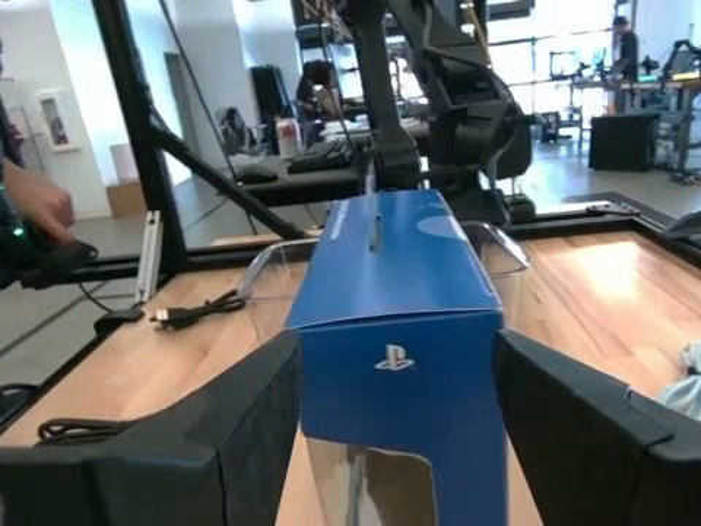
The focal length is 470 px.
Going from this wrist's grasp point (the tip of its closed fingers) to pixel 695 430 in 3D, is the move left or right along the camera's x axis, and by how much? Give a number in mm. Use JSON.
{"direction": "right", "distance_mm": 33}

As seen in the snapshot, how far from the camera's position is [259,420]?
2.91 inches

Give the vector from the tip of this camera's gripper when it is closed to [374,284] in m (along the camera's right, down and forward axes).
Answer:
(-0.005, -0.012, 0.046)

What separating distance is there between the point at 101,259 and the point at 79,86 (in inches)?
178.61

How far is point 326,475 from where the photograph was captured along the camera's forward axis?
160mm

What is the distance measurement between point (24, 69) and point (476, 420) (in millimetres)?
5476

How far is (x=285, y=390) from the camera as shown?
0.287 ft

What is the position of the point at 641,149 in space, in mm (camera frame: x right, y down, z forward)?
(2605, -1011, 4171)

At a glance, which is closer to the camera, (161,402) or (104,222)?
(161,402)

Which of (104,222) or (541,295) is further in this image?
(104,222)

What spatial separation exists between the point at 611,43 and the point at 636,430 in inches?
209.20

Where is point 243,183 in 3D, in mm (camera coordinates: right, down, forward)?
(-246, -182, 1096)

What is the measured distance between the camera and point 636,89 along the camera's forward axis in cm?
424.0

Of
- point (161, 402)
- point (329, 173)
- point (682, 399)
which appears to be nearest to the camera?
point (682, 399)

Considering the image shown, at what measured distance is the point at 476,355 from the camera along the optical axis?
13.5 centimetres

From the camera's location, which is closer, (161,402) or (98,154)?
(161,402)

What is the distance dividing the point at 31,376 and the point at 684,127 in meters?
4.814

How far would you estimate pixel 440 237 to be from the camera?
7.59 inches

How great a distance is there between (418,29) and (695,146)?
4.389 metres

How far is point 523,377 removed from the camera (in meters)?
0.089

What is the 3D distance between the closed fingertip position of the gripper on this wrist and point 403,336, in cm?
2.5

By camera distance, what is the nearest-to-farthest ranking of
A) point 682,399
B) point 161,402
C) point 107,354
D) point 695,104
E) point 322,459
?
1. point 322,459
2. point 682,399
3. point 161,402
4. point 107,354
5. point 695,104

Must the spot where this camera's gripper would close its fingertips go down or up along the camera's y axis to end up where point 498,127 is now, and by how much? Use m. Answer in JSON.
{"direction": "up", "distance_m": 0.151}

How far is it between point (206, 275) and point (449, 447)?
0.650 metres

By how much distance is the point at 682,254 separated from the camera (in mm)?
584

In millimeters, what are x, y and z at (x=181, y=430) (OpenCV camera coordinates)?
(-22, 22, 62)

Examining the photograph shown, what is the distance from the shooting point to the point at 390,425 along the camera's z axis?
0.145m
